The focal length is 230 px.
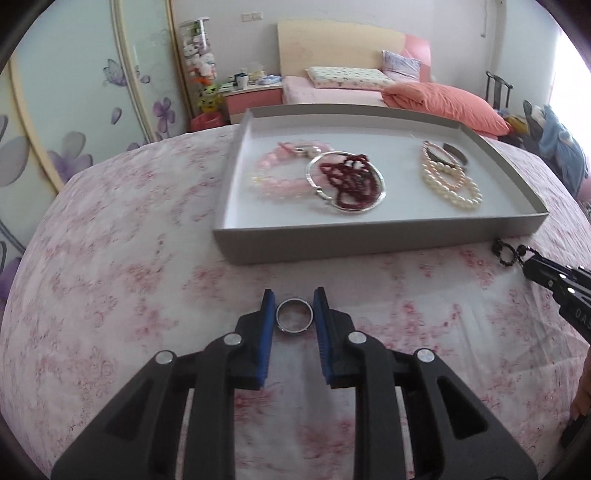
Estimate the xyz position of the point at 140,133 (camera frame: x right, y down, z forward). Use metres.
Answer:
(-0.926, -0.645, 1.016)

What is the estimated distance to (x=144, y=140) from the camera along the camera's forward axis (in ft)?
3.51

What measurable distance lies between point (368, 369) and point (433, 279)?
10.1cm

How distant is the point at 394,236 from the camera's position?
12.7 cm

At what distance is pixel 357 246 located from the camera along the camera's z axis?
0.436 ft

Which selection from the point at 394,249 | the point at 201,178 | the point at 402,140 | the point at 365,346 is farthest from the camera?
the point at 402,140

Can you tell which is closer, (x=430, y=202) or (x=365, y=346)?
(x=365, y=346)

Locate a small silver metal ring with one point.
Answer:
(294,314)

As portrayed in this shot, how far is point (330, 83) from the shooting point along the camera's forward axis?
1322mm

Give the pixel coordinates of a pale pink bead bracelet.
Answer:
[270,180]

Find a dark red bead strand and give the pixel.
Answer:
(349, 179)

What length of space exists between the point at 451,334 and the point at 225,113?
204.4cm

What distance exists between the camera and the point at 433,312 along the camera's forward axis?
117mm

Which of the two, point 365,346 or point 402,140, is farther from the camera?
point 402,140

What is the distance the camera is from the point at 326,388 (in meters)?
0.10

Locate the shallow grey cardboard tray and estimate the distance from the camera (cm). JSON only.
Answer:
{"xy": [369, 242], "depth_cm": 13.0}

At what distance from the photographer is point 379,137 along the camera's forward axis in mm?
248

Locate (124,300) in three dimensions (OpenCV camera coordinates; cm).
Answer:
(-12.4, 4.3, 12.7)

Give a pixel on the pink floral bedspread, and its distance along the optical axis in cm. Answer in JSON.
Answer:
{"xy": [110, 277], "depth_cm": 13.9}

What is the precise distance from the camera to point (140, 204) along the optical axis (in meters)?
0.19

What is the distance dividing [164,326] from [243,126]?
208 mm

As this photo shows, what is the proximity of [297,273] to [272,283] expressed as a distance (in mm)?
17
